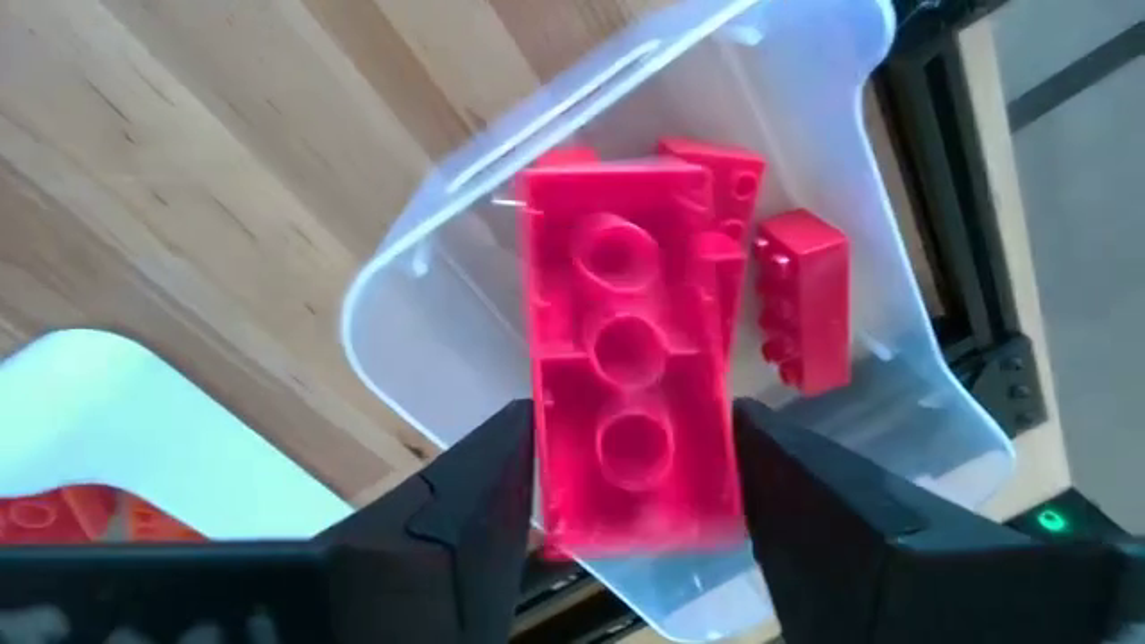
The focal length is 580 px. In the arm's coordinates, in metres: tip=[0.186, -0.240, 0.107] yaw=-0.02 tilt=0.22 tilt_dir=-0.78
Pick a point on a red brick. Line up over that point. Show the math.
Red brick: at (627, 421)
Spot straight below the gripper: (641, 423)
Offset right in the image: about -0.004 m
Offset up in the image: about 0.005 m
Image right, in the arm's axes = (cos(yaw), sin(yaw)) = (cos(-0.02), sin(-0.02)) = (1.000, -0.020)
Image up, in the arm's axes = (-sin(yaw), cos(yaw)) = (0.020, 1.000)
Move = offset right * image right + offset up * image up = -0.004 * (1.000, -0.020) + 0.005 * (0.020, 1.000) = (-0.004, 0.005) m
New position = tip + move = (0.186, -0.240) + (-0.004, 0.005) = (0.182, -0.235) m
Distance to move = sqrt((-0.004)^2 + 0.005^2) = 0.006 m
Lined up to begin with (within 0.02 m)? 0.006 < 0.02, so yes
